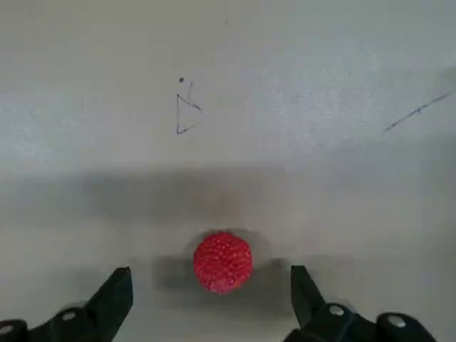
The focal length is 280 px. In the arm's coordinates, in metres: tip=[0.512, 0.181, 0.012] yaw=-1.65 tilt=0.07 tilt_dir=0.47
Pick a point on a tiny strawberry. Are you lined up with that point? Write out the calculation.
Tiny strawberry: at (223, 261)
Spot straight below the gripper: (213, 268)
Gap right in the picture ~ 0.006 m
Gap up in the picture ~ 0.010 m
Picture right, in the arm's axes = (cos(yaw), sin(yaw)) = (cos(-1.65), sin(-1.65)) = (-0.079, -0.997)
Picture up, in the arm's axes = (-sin(yaw), cos(yaw)) = (0.997, -0.079)
Move = gap right * picture right + gap up * picture up = 0.006 * (-0.079, -0.997) + 0.010 * (0.997, -0.079) = (0.009, -0.007) m
Target = tip + move = (0.512, 0.181) + (0.009, -0.007) = (0.521, 0.174) m
Length of the move = sqrt(0.009**2 + (-0.007)**2) = 0.011 m
Lined up (within 0.02 m)? 0.011 < 0.02, so yes
